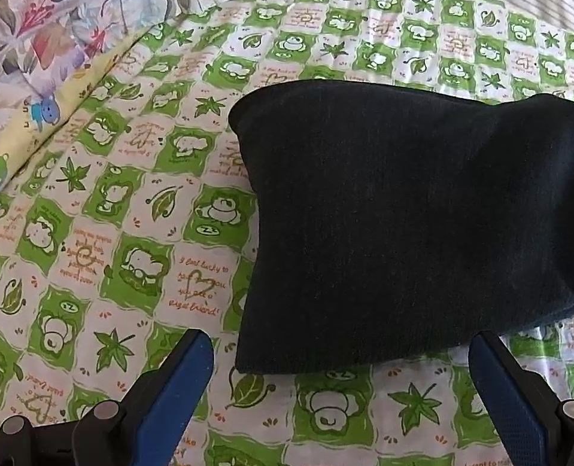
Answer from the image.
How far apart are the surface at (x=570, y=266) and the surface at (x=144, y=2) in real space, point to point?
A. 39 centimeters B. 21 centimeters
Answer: A
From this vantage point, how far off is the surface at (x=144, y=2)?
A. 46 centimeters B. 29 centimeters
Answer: B
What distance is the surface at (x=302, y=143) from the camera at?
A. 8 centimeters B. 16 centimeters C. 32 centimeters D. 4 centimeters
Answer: B
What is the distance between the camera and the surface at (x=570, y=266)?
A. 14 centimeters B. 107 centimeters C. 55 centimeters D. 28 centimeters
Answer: A
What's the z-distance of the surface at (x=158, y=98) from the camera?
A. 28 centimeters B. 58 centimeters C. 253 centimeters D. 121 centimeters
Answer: A
